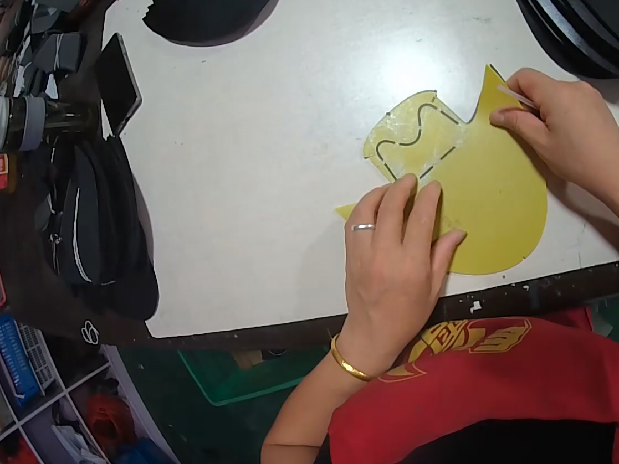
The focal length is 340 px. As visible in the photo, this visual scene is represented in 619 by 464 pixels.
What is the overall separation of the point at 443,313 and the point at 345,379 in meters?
0.12

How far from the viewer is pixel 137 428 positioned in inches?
61.97

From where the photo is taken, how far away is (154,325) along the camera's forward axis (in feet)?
1.54

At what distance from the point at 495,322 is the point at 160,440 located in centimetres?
207.0

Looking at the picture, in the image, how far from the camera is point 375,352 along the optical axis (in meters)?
0.27

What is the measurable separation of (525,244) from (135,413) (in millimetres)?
2083

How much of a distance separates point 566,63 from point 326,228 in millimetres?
290

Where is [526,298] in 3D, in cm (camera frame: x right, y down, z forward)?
(20.8, 6.4, 27.5)

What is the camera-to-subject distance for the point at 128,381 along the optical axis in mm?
1637

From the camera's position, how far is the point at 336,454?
0.652ft

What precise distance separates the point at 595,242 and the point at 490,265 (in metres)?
0.11

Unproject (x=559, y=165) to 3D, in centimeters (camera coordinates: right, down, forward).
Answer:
(17.8, -5.4, 19.5)

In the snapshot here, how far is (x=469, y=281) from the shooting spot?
0.954 feet

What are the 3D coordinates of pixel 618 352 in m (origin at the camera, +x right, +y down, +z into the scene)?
(0.196, 0.078, 0.141)

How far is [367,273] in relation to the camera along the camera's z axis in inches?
10.35

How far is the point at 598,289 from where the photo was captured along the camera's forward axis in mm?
241

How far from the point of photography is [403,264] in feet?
0.81

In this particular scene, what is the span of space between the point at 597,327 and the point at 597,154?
313 mm

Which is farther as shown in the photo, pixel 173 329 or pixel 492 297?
pixel 173 329
